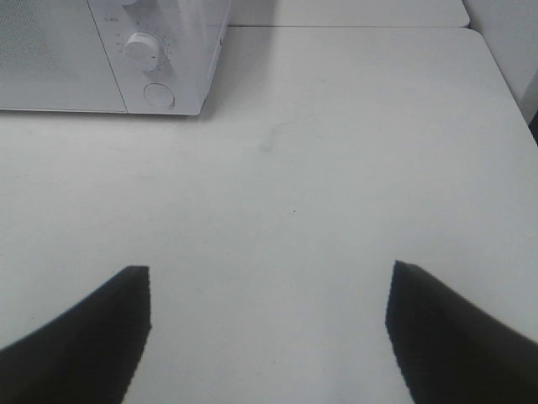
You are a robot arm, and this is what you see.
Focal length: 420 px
L/R of the microwave at (122,56) w.r.t. gripper	left
depth at the microwave at (122,56)	47.0cm
wrist-cam vertical offset from the gripper axis to the microwave at (122,56)	3.8cm up
